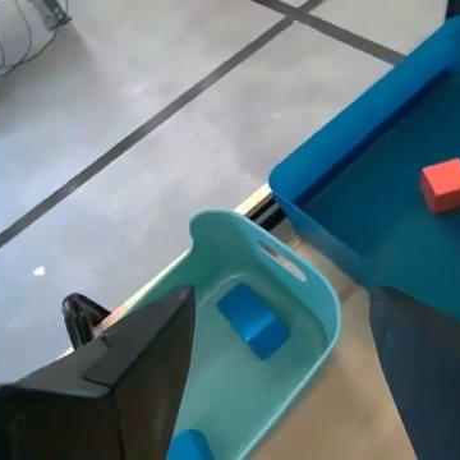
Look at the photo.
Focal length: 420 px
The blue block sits 322 mm from the camera.
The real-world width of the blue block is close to 31 mm.
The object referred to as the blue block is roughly 61 mm long.
